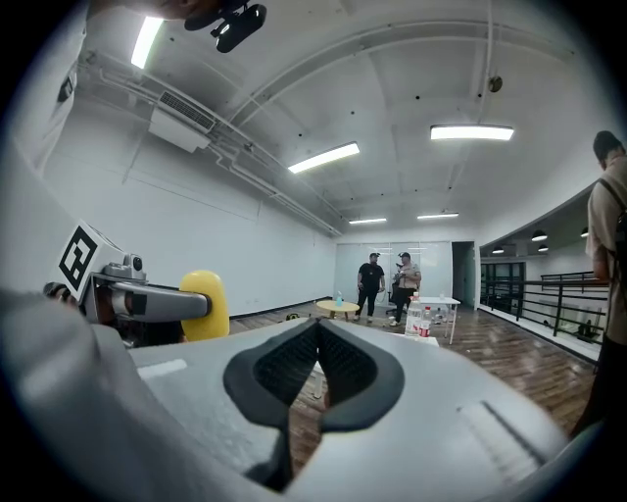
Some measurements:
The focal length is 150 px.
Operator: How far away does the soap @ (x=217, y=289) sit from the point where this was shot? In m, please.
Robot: Approx. 0.14 m.
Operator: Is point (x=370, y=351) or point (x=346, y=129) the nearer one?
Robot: Point (x=370, y=351).
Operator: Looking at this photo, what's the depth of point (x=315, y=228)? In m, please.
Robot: Approx. 5.09 m.
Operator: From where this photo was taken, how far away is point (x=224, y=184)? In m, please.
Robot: Approx. 2.50 m.
